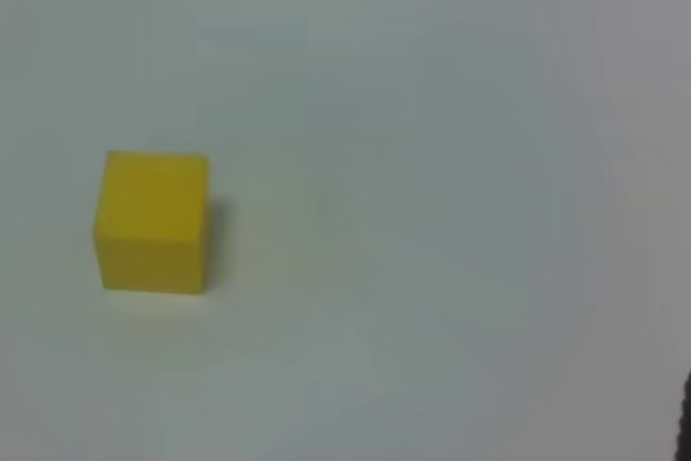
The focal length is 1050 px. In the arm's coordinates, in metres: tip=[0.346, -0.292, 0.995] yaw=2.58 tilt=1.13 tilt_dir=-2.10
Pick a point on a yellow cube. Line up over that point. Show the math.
Yellow cube: at (151, 216)
Where the gripper would land: below the picture
Offset right in the picture ~ -0.024 m
Offset up in the picture ~ 0.185 m
Picture right, in the arm's axes = (cos(yaw), sin(yaw)) = (cos(2.58), sin(2.58)) = (-0.846, 0.533)
Picture up, in the arm's axes = (-sin(yaw), cos(yaw)) = (-0.533, -0.846)
Move = offset right * picture right + offset up * picture up = -0.024 * (-0.846, 0.533) + 0.185 * (-0.533, -0.846) = (-0.078, -0.169) m
Target = tip + move = (0.346, -0.292) + (-0.078, -0.169) = (0.268, -0.461) m
Length of the move = sqrt((-0.078)**2 + (-0.169)**2) = 0.186 m
Lined up before moving (within 0.02 m)? 0.186 >= 0.02, so no
